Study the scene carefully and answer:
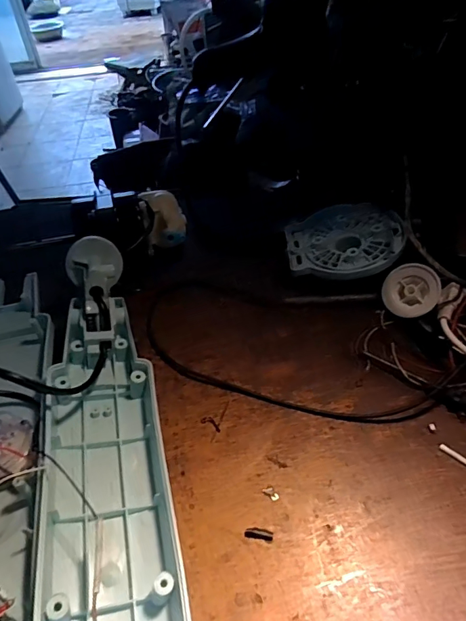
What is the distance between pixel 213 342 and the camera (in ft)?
1.385

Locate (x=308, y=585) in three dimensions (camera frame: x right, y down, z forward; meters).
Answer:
(0.048, 0.176, 0.281)

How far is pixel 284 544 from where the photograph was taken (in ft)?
0.976

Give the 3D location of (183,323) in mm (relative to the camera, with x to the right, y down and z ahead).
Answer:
(-50, 13, 440)

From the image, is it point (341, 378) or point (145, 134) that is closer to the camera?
point (341, 378)

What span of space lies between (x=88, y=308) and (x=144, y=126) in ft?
8.106

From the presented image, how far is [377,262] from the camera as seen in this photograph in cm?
44.6

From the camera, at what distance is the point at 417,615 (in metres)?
0.269

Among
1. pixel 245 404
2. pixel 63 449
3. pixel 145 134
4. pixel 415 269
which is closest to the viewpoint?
pixel 63 449

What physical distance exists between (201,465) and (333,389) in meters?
0.130

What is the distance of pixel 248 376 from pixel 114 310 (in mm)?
137

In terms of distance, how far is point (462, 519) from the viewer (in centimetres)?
30.8

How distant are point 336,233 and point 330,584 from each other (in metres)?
0.336

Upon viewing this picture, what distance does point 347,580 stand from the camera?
28.3 centimetres

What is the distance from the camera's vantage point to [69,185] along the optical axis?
7.578ft

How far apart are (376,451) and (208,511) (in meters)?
0.137

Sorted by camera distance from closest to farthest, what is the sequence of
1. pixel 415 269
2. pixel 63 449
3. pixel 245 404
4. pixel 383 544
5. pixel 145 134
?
pixel 383 544
pixel 63 449
pixel 245 404
pixel 415 269
pixel 145 134

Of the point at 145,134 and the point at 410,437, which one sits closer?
the point at 410,437

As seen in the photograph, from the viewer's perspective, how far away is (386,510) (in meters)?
0.312

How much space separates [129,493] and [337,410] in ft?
0.583

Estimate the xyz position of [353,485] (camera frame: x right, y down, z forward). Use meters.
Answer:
(0.089, 0.129, 0.325)

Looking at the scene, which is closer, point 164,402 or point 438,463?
point 438,463

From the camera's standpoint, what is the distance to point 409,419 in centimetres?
36.4
